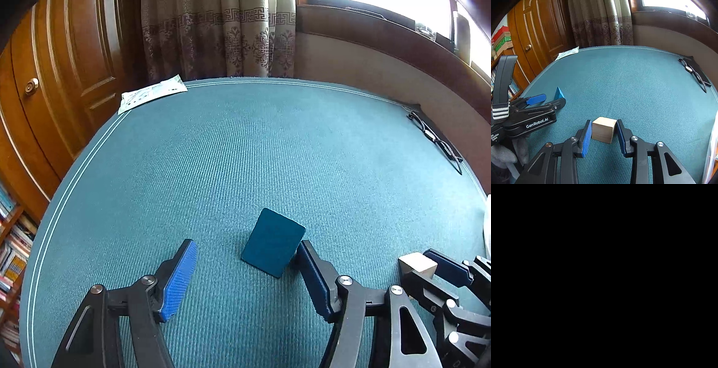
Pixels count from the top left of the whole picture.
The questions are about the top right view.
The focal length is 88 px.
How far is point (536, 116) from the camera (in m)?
0.085
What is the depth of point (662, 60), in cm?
23.4
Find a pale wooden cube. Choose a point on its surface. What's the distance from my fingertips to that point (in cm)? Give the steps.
Where the fingertips would meet: pixel (605, 123), depth ≈ 12.9 cm
Pale wooden cube: pixel (603, 129), depth ≈ 10.9 cm
Ahead = object depth − fingertip depth = 10.9 − 12.9 = -2.0 cm
Right of the fingertips ≈ -0.3 cm
Down from the fingertips ≈ 0.3 cm
Straight-line distance = √(ahead² + right² + down²) = √((-2.0)² + (-0.3)² + 0.3²) = 2.0 cm
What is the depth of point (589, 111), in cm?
15.1
